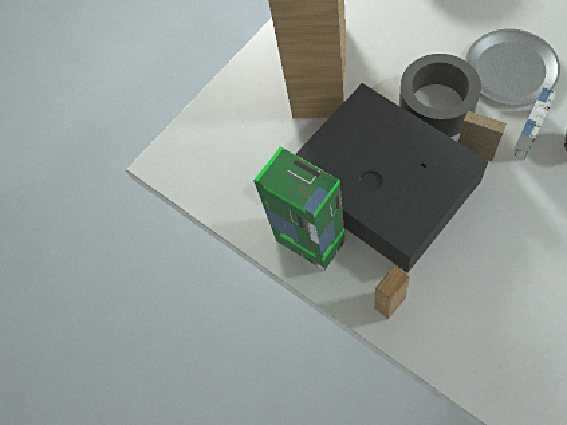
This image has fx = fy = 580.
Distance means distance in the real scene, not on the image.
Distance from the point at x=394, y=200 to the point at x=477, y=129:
0.142 metres
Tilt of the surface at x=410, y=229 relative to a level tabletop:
0 degrees
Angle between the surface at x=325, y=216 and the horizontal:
90 degrees
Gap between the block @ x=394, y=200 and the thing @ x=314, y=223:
0.014 metres
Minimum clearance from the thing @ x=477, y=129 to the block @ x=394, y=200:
0.021 metres
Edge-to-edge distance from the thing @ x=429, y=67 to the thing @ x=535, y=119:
0.069 metres
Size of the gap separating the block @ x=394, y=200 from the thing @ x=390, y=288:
0.028 metres
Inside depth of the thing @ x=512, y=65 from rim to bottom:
0.008 metres
